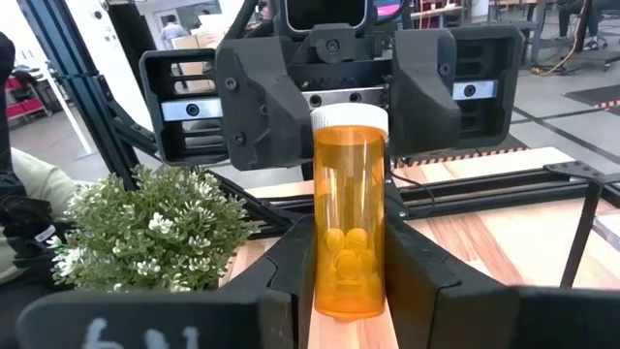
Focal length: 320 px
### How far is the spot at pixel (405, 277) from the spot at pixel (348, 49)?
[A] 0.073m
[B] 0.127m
B

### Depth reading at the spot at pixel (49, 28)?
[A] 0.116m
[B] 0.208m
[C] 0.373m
C

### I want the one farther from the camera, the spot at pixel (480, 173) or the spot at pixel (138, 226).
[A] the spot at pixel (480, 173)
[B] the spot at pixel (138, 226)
A

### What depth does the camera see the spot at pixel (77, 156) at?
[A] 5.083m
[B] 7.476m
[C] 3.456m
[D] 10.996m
C

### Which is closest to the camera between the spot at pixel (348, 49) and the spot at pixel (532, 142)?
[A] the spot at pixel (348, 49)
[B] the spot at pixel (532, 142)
A

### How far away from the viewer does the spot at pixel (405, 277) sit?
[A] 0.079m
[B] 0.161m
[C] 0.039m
A

